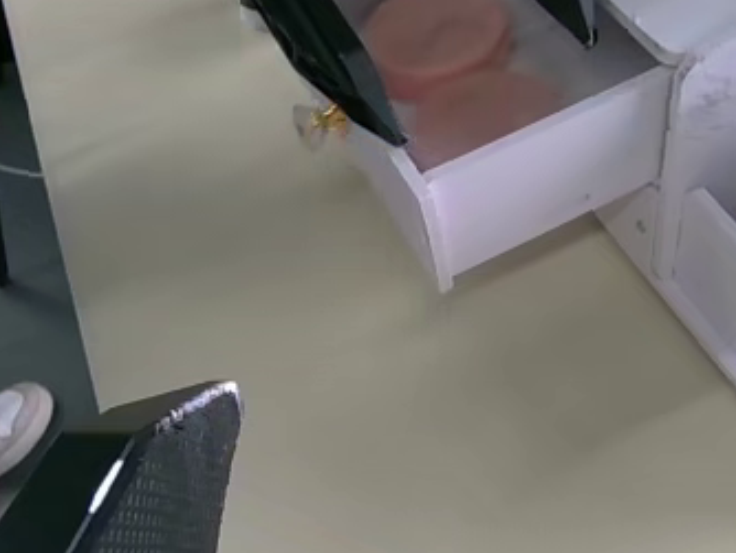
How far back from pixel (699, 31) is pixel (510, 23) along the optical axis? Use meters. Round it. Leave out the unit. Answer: 0.08
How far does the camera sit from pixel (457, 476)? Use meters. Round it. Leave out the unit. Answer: 0.33
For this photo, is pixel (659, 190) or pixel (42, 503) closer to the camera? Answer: pixel (42, 503)
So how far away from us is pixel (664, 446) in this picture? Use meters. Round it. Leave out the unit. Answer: 0.32
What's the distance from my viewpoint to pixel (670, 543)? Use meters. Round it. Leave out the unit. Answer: 0.30
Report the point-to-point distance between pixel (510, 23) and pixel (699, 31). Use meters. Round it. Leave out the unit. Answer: 0.09
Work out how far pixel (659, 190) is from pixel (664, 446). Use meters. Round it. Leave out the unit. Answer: 0.10
